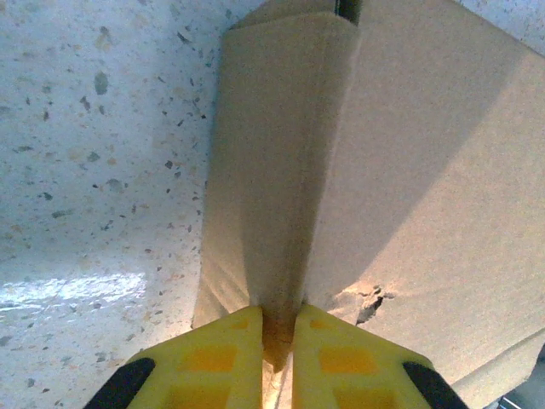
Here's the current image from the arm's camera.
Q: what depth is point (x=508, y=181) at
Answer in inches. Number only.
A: 5.2
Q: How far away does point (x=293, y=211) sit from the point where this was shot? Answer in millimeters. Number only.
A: 77
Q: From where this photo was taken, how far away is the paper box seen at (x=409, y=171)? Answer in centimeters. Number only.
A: 9.4
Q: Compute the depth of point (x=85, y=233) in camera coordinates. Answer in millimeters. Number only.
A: 97
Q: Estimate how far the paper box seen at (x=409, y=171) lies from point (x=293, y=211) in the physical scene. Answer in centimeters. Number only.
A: 3.9
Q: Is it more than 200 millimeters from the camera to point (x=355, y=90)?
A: No.
